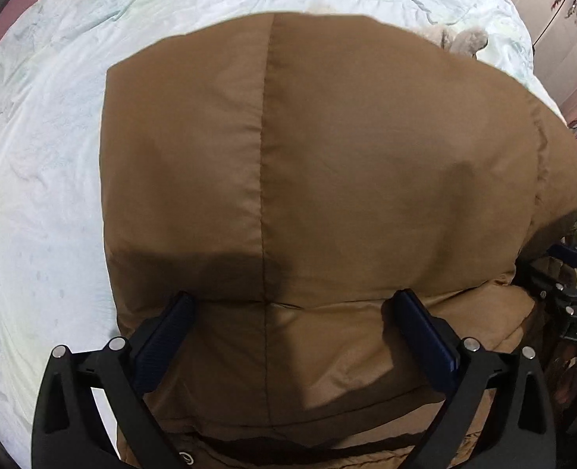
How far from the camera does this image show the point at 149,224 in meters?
0.098

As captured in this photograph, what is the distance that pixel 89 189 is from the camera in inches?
7.04

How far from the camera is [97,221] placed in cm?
17.3

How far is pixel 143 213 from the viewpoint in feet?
0.320

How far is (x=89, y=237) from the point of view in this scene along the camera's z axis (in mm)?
169

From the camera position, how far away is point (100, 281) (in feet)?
0.532
